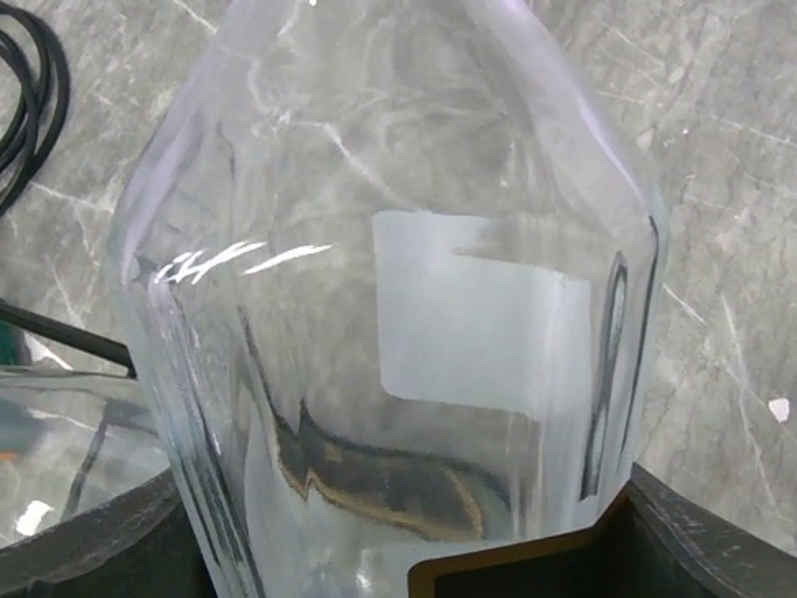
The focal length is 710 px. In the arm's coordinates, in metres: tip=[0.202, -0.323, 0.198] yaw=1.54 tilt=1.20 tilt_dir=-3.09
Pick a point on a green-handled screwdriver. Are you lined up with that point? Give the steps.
Green-handled screwdriver: at (9, 429)
Going straight down, the gripper lands at: (426, 450)
Offset right in the picture ≈ -0.125 m
Offset up in the picture ≈ 0.013 m
Picture right, in the arm's axes = (cos(yaw), sin(yaw)) = (cos(1.54), sin(1.54)) = (0.031, 1.000)
Picture up, in the arm's axes = (-sin(yaw), cos(yaw)) = (-1.000, 0.031)
Move = offset right × picture right + offset up × picture up = -0.125 × (0.031, 1.000) + 0.013 × (-1.000, 0.031) = (-0.017, -0.125) m
Goal = tip + move = (0.202, -0.323) + (-0.017, -0.125) = (0.185, -0.448) m
Length of the move = √((-0.017)² + (-0.125)²) = 0.126 m
Lined up (within 0.02 m)? 0.126 ≥ 0.02, so no
